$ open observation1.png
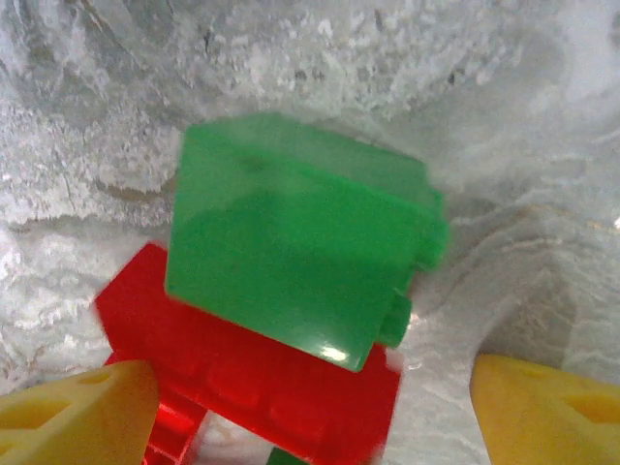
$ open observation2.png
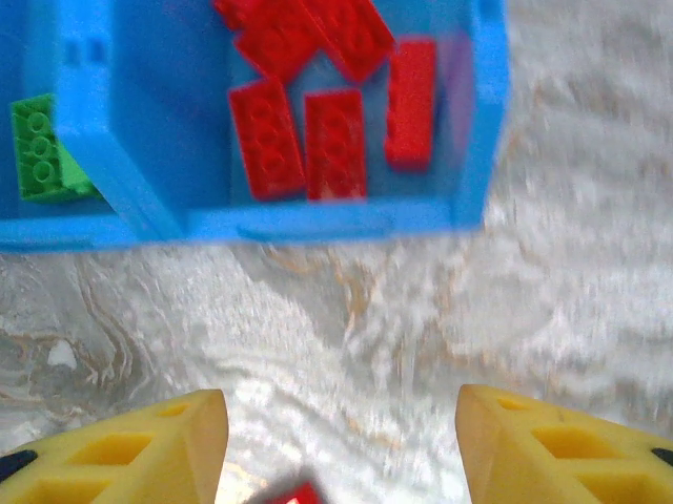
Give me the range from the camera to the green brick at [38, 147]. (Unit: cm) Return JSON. {"value_cm": 25.6}
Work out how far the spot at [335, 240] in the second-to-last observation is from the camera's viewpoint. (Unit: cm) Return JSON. {"value_cm": 6.0}
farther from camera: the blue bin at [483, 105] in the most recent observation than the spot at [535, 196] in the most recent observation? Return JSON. {"value": false}
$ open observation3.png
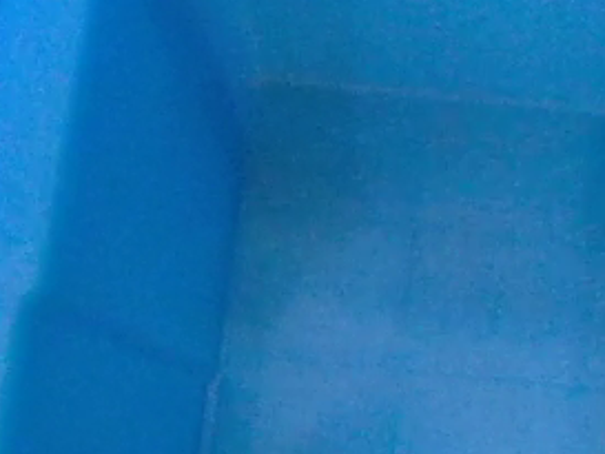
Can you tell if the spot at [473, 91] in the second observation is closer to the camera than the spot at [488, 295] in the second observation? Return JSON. {"value": true}
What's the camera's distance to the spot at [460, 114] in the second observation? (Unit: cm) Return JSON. {"value_cm": 16.3}
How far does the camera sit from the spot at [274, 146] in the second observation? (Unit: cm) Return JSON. {"value_cm": 22.9}
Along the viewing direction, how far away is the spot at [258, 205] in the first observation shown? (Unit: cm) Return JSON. {"value_cm": 6.2}
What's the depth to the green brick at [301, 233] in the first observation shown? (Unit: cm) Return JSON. {"value_cm": 6.1}
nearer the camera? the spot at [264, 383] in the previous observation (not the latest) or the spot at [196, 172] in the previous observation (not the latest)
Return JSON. {"value": "spot at [196, 172] in the previous observation (not the latest)"}
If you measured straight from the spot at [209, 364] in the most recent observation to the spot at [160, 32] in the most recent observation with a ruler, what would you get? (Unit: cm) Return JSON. {"value_cm": 8.2}
